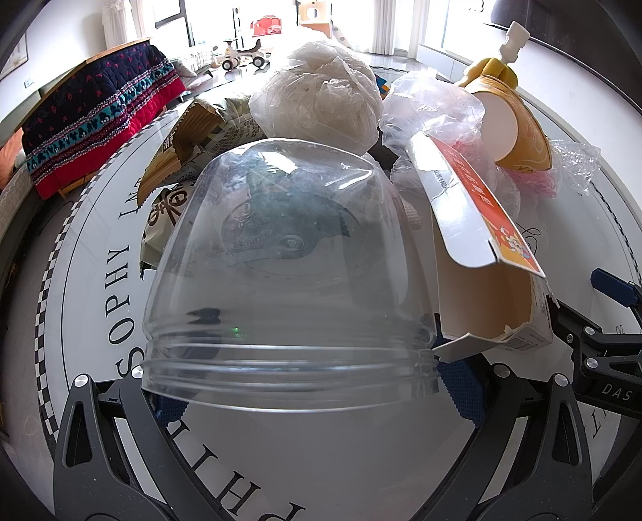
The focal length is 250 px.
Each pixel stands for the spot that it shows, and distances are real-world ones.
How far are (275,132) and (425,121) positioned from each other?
72 mm

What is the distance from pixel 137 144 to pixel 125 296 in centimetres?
24.3

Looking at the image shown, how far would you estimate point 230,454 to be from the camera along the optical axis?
0.247ft

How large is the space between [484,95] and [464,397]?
16.1cm

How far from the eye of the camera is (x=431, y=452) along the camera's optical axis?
0.247 feet

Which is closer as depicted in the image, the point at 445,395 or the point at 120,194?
the point at 445,395

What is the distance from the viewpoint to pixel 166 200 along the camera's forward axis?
0.096 meters

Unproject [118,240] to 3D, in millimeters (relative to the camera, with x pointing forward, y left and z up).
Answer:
(141, 155, 12)

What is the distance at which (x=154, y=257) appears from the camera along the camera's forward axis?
3.64 inches

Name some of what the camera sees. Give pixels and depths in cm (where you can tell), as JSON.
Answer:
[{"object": "white crumpled bag", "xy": [317, 96], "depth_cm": 8.4}, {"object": "clear plastic cup", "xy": [281, 273]}, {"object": "dark patterned quilt", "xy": [96, 120]}, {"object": "snack packet", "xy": [181, 160], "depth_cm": 9.1}]

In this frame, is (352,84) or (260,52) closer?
(352,84)

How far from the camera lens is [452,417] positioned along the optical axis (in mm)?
84

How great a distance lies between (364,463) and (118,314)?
154 millimetres

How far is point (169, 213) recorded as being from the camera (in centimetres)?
9.3

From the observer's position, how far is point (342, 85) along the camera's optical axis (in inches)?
3.33

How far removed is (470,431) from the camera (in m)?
0.078

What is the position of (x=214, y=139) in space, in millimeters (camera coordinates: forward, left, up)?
(88, 45, 49)

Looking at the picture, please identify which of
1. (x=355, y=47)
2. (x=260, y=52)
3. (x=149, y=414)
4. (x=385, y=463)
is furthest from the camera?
(x=355, y=47)
